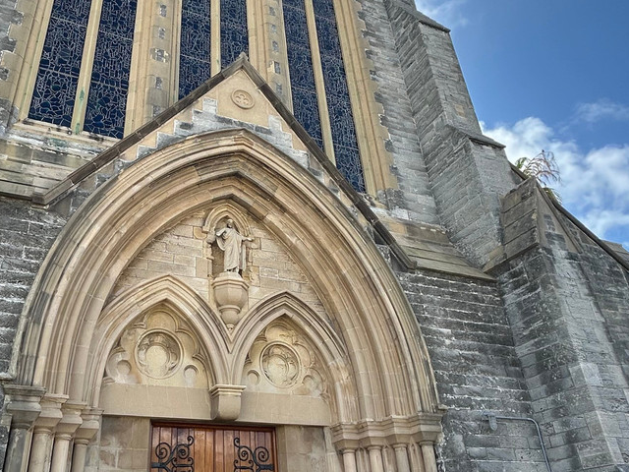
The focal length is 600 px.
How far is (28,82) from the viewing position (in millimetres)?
7017

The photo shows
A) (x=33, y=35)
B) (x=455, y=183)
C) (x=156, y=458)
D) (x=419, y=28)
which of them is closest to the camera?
(x=156, y=458)

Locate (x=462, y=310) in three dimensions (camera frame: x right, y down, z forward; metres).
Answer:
(1.85, 0.92, 7.92)

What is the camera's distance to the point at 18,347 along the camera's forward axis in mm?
4919

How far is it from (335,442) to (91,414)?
2806 millimetres

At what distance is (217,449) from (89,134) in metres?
3.95

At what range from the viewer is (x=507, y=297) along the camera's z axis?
327 inches

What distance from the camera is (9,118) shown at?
652cm

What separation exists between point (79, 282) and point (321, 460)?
339 cm

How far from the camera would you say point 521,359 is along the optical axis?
26.1 ft

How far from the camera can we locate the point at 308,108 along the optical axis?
9.59 m

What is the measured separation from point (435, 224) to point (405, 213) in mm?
543

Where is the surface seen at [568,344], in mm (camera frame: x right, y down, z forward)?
(2885, 1224, 7337)

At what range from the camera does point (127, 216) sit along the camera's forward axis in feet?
20.4

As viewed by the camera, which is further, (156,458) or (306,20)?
(306,20)

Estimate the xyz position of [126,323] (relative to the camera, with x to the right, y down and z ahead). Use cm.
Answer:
(-197, 91, 616)

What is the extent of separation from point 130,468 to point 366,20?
8.82 meters

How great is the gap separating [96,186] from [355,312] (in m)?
3.39

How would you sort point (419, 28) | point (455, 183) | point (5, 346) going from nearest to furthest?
point (5, 346)
point (455, 183)
point (419, 28)

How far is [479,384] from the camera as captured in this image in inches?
293

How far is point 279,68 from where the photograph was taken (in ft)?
30.7

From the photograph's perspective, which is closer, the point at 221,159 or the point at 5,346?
the point at 5,346
